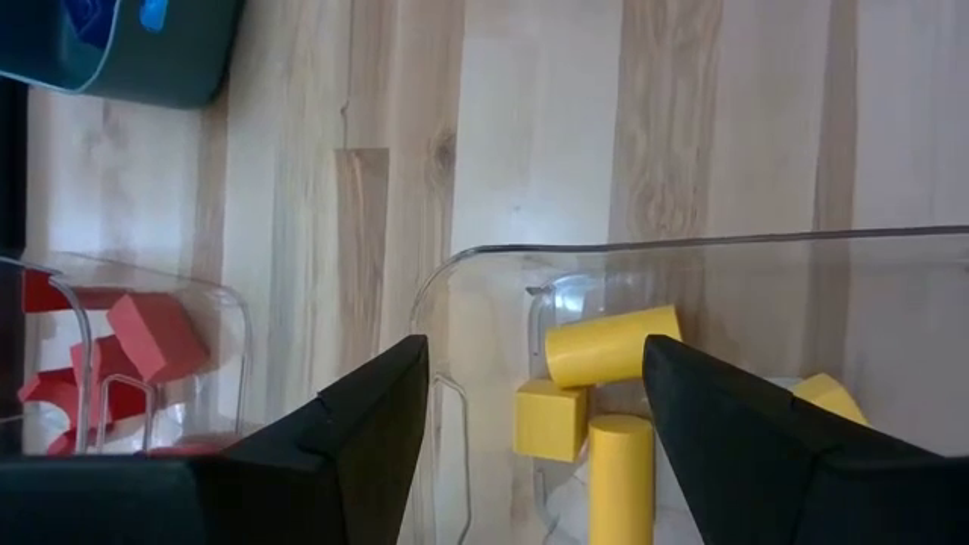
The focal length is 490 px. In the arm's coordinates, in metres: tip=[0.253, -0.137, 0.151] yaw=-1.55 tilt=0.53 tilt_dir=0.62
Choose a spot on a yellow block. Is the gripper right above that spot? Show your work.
Yellow block: at (594, 348)
Spot straight below the gripper: (596, 337)
Gap right in the picture ≈ -0.001 m
Gap up in the picture ≈ -0.005 m
Picture right, in the arm's axes = (cos(yaw), sin(yaw)) = (cos(-1.55), sin(-1.55)) = (0.021, -1.000)
Picture up, in the arm's axes = (-sin(yaw), cos(yaw)) = (1.000, 0.021)
Move = gap right * picture right + gap up * picture up = -0.001 * (0.021, -1.000) + (-0.005) * (1.000, 0.021) = (-0.005, 0.001) m
New position = tip + move = (0.253, -0.137) + (-0.005, 0.001) = (0.248, -0.136) m
Distance to move = sqrt((-0.005)^2 + 0.001^2) = 0.005 m
Lined up (within 0.02 m)? 0.005 < 0.02, so yes
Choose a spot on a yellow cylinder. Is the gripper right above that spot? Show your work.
Yellow cylinder: at (621, 433)
Spot straight below the gripper: (596, 337)
Gap right in the picture ≈ 0.010 m
Gap up in the picture ≈ -0.045 m
Picture right, in the arm's axes = (cos(yaw), sin(yaw)) = (cos(-1.55), sin(-1.55)) = (0.021, -1.000)
Picture up, in the arm's axes = (-sin(yaw), cos(yaw)) = (1.000, 0.021)
Move = gap right * picture right + gap up * picture up = 0.010 * (0.021, -1.000) + (-0.045) * (1.000, 0.021) = (-0.045, -0.011) m
New position = tip + move = (0.253, -0.137) + (-0.045, -0.011) = (0.208, -0.148) m
Distance to move = sqrt((-0.045)^2 + (-0.011)^2) = 0.046 m
Lined up (within 0.02 m)? 0.046 >= 0.02, so no
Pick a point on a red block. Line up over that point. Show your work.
Red block: at (149, 320)
Spot straight below the gripper: (596, 337)
Gap right in the picture ≈ -0.293 m
Gap up in the picture ≈ 0.008 m
Picture right, in the arm's axes = (cos(yaw), sin(yaw)) = (cos(-1.55), sin(-1.55)) = (0.021, -1.000)
Picture up, in the arm's axes = (-sin(yaw), cos(yaw)) = (1.000, 0.021)
Move = gap right * picture right + gap up * picture up = -0.293 * (0.021, -1.000) + 0.008 * (1.000, 0.021) = (0.002, 0.293) m
New position = tip + move = (0.253, -0.137) + (0.002, 0.293) = (0.255, 0.156) m
Distance to move = sqrt(0.002^2 + 0.293^2) = 0.293 m
Already lined up (within 0.02 m)? 0.293 >= 0.02, so no
